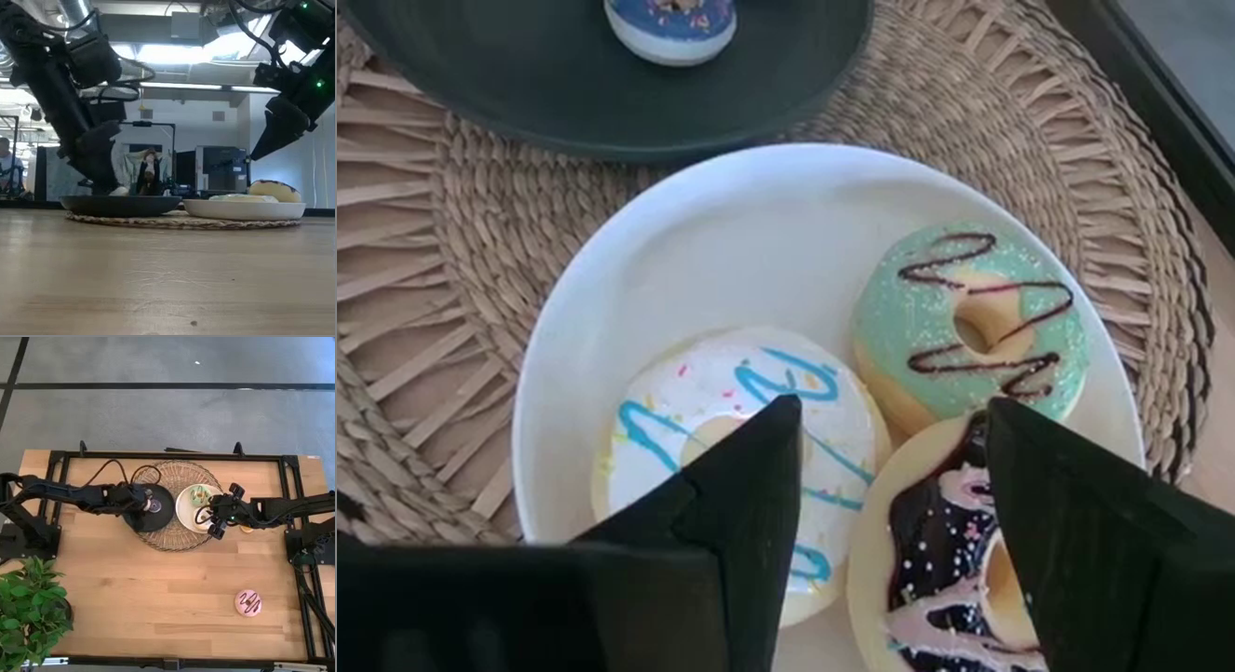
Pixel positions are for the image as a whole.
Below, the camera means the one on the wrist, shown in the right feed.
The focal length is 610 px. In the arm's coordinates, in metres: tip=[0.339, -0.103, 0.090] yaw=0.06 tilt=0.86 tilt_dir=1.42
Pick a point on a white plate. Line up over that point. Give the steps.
White plate: pixel (613, 282)
Spot straight below the gripper: (828, 505)
Gap right in the picture ≈ -0.066 m
Gap up in the picture ≈ 0.069 m
Picture right, in the arm's axes = (cos(yaw), sin(yaw)) = (cos(0.06), sin(0.06)) = (0.998, 0.060)
Picture up, in the arm's axes = (-sin(yaw), cos(yaw)) = (-0.060, 0.998)
Move = gap right · picture right + gap up · picture up = -0.066 · (0.998, 0.060) + 0.069 · (-0.060, 0.998) = (-0.070, 0.065) m
Goal = tip + move = (0.339, -0.103) + (-0.070, 0.065) = (0.269, -0.038) m
Length of the move = √((-0.070)² + 0.065²) = 0.096 m
Already lined up (within 0.02 m)? 0.096 ≥ 0.02, so no
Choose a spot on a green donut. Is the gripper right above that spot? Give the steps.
Green donut: pixel (975, 338)
Spot straight below the gripper: (828, 505)
Gap right in the picture ≈ 0.052 m
Gap up in the picture ≈ 0.059 m
Picture right, in the arm's axes = (cos(yaw), sin(yaw)) = (cos(0.06), sin(0.06)) = (0.998, 0.060)
Picture up, in the arm's axes = (-sin(yaw), cos(yaw)) = (-0.060, 0.998)
Move = gap right · picture right + gap up · picture up = 0.052 · (0.998, 0.060) + 0.059 · (-0.060, 0.998) = (0.048, 0.062) m
Goal = tip + move = (0.339, -0.103) + (0.048, 0.062) = (0.387, -0.041) m
Length of the move = √(0.048² + 0.062²) = 0.078 m
Lined up (within 0.02 m)? 0.078 ≥ 0.02, so no
